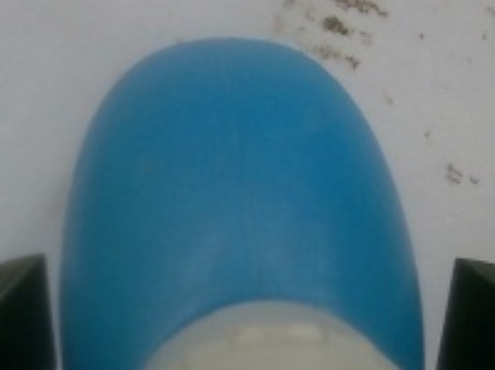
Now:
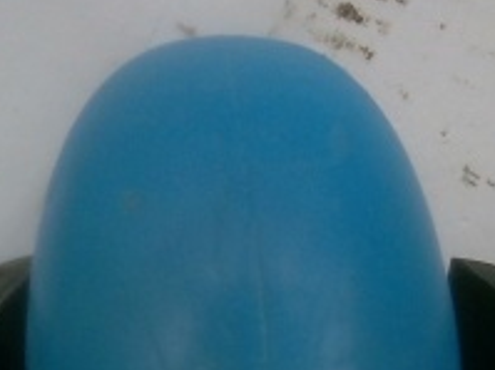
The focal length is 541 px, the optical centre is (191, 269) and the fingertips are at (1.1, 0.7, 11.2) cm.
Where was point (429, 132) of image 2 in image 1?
[413, 134]
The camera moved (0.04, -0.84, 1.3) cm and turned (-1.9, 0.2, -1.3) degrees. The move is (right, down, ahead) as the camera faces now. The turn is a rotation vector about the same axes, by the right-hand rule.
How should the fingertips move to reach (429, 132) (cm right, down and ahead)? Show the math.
Match in image 1: (413, 134)
Lens distortion: small
Corrected for the turn = (413, 134) rotated by (1.9, -0.2, 1.3) degrees = (416, 120)
Parallax in x = 416 − 429 = -13 px
Pixels from centre = 416 − 191 = 225 px
Depth = (focal length × move right − pixels from centre × move ahead) ÷ parallax = (541 × 0.04 − 225 × 1.3) ÷ (-13) = (21.64 − 292.5) ÷ (-13) = -270.86 ÷ (-13) = 20.8 cm
Right of the camera = (x − centre x) × depth ÷ focal length = (429 − 191) × 20.8 ÷ 541 = 9.2 cm
Down from the camera = (y − centre y) × depth ÷ focal length = (132 − 269) × 20.8 ÷ 541 = -5.3 cm
Offset = (right, down, depth) − fingertips = (9.2, -5.3, 20.8) − (1.1, 0.7, 11.2) = (8.1, -6.0, 9.6) cm
Between the fingers? no
